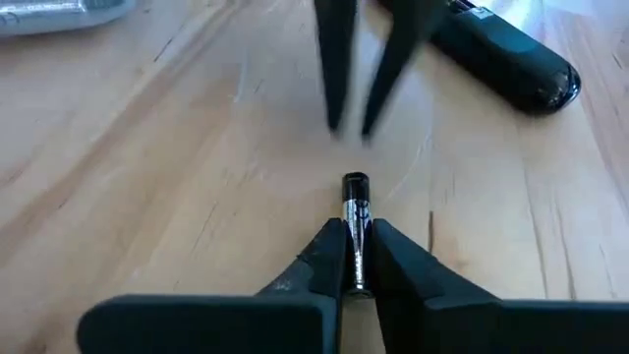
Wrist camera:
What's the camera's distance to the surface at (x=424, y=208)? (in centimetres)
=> Estimated at 11.5 cm.
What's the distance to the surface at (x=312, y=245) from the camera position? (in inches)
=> 3.3 in, roughly.
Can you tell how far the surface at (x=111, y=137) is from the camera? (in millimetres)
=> Depth: 115 mm.
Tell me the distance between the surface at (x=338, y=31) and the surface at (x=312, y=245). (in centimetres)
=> Roughly 6.4 cm.
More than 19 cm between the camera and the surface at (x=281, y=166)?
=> no
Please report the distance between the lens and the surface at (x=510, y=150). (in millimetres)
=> It's about 133 mm away.
